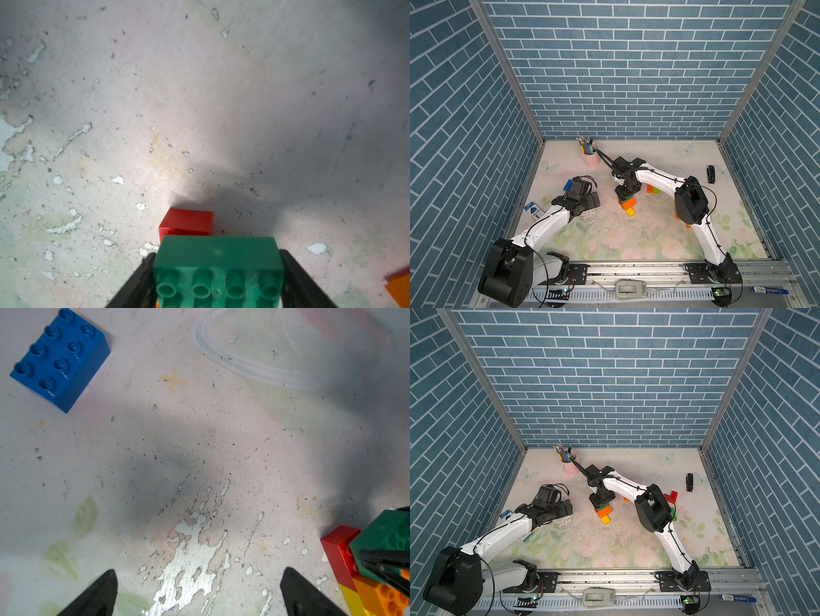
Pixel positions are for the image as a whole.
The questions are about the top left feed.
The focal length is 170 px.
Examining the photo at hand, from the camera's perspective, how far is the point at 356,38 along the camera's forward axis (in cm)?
8.3

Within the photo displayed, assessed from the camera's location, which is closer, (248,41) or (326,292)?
(248,41)

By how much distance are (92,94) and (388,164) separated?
18.3 centimetres

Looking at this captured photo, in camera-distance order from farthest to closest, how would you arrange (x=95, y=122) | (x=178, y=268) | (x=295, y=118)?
(x=95, y=122) → (x=295, y=118) → (x=178, y=268)

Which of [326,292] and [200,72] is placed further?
[326,292]

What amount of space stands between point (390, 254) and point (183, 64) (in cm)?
17.7

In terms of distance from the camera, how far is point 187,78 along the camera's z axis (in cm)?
10.1

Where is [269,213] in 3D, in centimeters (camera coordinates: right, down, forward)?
(4.4, 3.8, 11.5)

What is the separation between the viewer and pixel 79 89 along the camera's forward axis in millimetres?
114

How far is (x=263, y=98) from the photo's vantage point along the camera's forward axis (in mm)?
97

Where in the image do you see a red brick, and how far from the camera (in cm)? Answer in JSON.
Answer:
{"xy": [186, 223], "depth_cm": 11.1}

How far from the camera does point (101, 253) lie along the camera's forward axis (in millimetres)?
150

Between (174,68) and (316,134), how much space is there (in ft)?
0.292

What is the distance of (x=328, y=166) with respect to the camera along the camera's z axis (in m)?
0.101

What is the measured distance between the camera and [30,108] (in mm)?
123

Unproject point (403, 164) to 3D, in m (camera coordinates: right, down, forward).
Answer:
(0.115, 0.005, 0.094)

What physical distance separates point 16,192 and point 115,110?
0.371ft

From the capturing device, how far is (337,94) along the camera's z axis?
3.56 inches
